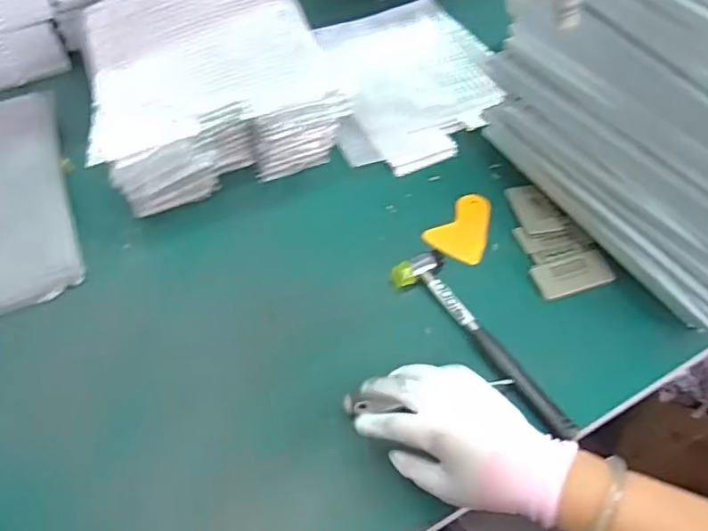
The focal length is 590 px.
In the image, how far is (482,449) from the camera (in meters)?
0.45

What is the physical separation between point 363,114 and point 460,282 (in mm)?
290

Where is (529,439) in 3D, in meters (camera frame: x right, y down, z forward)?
(0.138, 0.137, 0.464)

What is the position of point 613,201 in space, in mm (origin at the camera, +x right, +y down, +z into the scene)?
(262, -64, 598)

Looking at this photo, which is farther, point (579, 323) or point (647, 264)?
point (579, 323)

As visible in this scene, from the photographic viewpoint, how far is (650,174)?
1.780 feet

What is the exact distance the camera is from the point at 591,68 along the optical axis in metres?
0.55

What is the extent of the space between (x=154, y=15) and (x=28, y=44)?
9.56 inches

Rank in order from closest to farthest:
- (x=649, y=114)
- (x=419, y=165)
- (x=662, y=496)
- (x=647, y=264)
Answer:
(x=662, y=496) < (x=649, y=114) < (x=647, y=264) < (x=419, y=165)

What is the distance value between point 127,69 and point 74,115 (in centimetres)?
12.3

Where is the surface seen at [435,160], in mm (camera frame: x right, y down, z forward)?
(107, -138, 779)

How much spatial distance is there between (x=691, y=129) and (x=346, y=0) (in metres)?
0.80

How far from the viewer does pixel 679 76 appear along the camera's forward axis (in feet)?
1.54

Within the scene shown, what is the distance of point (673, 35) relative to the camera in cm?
46.0

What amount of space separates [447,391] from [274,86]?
0.38 metres

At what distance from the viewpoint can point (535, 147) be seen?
0.67 metres

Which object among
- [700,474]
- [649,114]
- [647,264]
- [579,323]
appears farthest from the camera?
[700,474]

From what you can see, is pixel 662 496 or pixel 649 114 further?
pixel 649 114

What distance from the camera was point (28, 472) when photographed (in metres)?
0.57

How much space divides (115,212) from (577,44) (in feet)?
1.78

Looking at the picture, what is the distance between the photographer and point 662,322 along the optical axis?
25.03 inches

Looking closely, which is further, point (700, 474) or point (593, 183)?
point (700, 474)

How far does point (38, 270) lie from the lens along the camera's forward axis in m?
0.65
